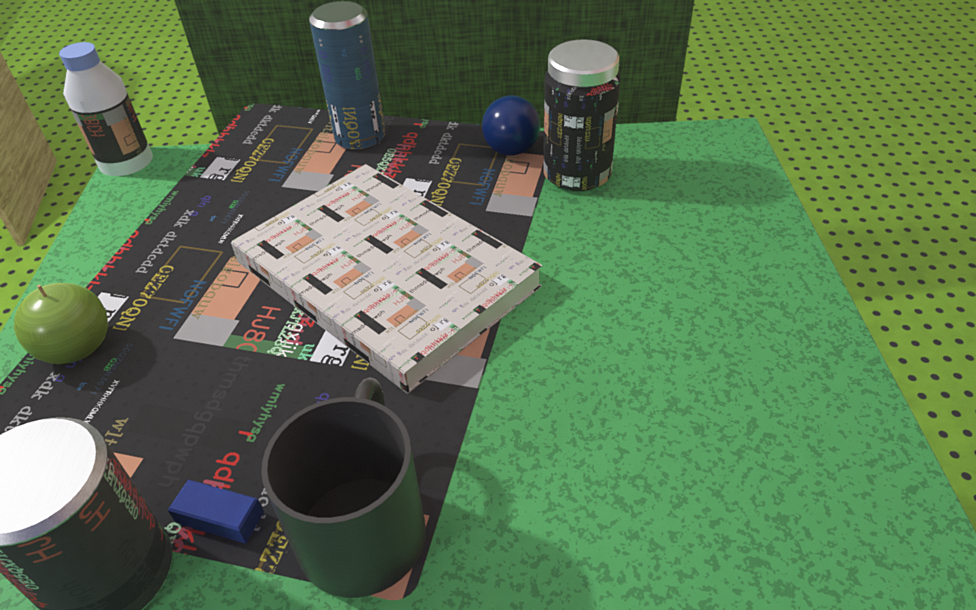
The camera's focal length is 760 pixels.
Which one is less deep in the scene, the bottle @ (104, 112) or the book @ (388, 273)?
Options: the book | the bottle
the book
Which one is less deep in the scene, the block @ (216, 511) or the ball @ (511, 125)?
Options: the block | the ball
the block
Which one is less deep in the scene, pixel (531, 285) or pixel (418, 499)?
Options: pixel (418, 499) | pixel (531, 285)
pixel (418, 499)
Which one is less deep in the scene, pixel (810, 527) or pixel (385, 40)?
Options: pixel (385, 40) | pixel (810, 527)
pixel (810, 527)
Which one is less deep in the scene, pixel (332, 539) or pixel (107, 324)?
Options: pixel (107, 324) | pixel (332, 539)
pixel (332, 539)
